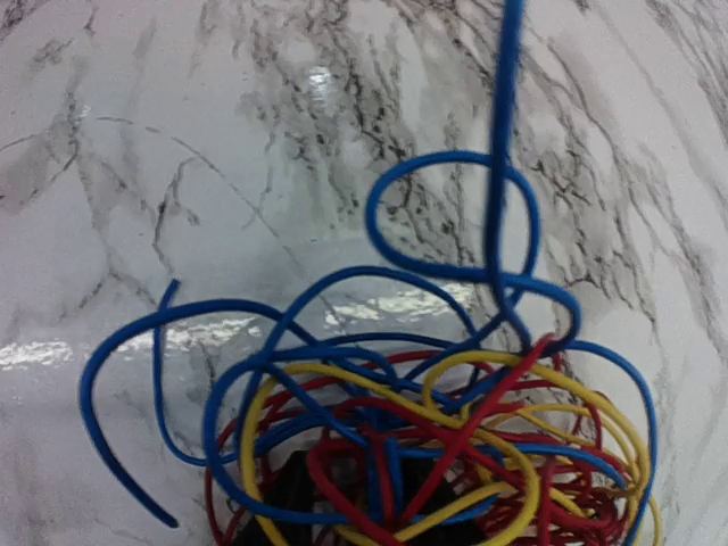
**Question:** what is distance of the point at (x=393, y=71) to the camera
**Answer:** about 0.118 metres

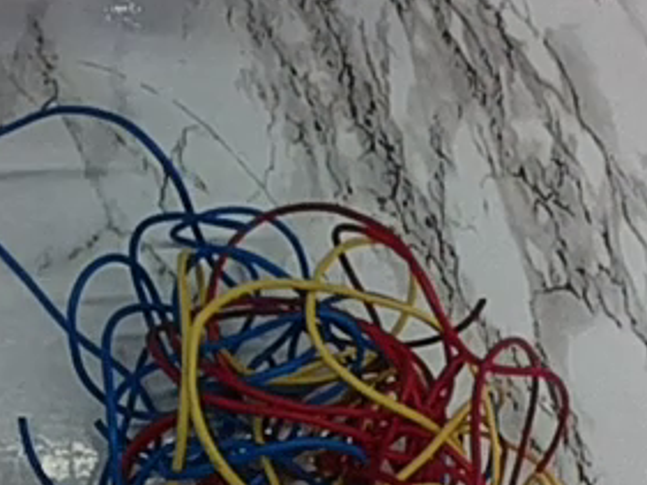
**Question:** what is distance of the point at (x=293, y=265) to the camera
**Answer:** about 0.221 metres

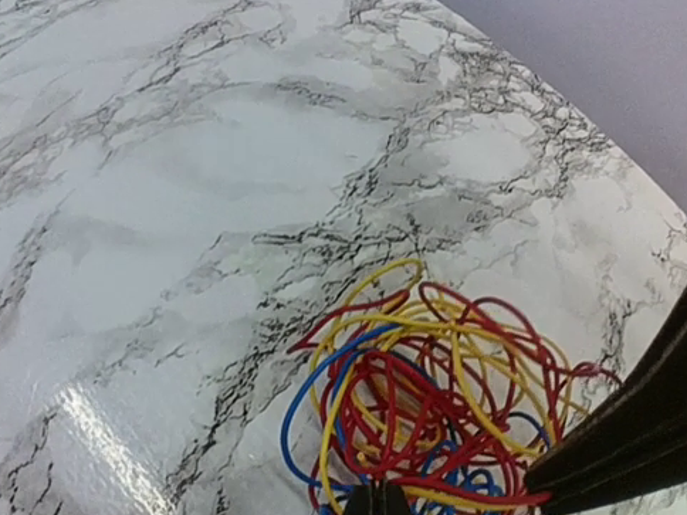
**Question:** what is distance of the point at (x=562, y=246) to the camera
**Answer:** about 0.252 metres

